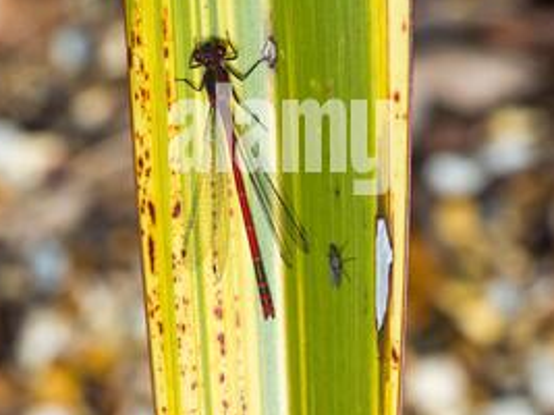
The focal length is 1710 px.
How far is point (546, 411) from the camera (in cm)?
32.3
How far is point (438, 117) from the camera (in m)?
0.341
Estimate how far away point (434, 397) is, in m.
0.325
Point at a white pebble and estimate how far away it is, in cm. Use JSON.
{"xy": [453, 175], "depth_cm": 33.8}
